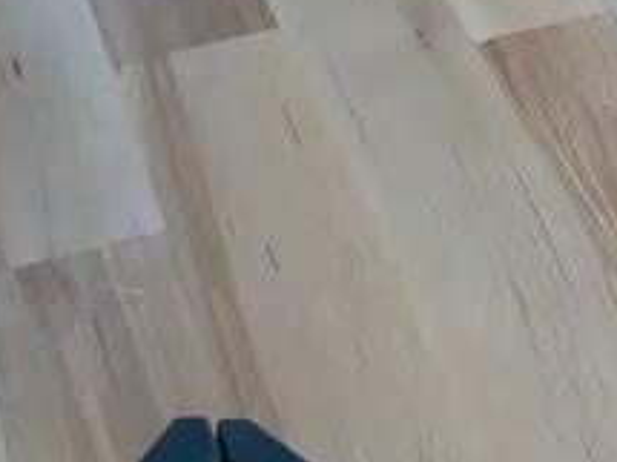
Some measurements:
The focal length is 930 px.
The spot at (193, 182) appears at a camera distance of 20.9 cm.
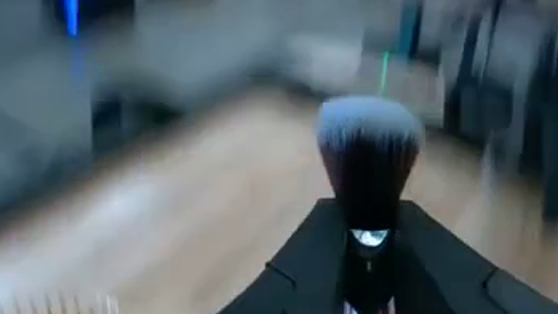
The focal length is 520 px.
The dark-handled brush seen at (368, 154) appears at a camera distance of 8.6 cm.
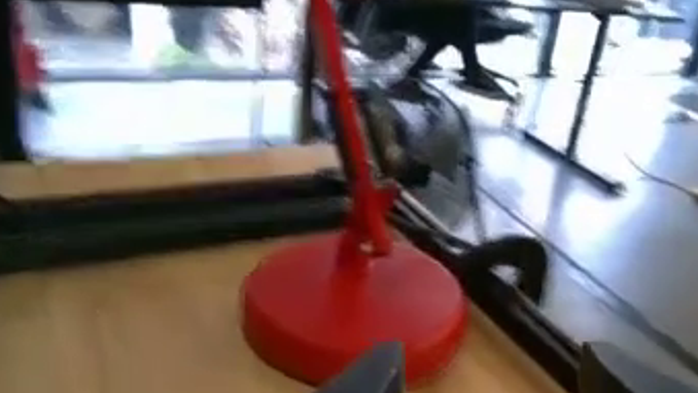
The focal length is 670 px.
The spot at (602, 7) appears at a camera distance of 287.5 cm.
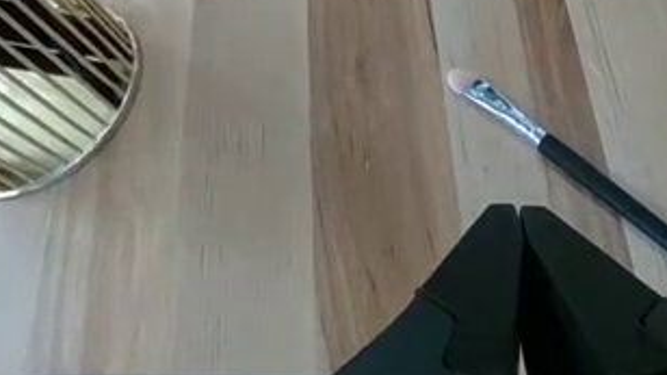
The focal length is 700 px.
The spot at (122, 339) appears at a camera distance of 21.7 cm.
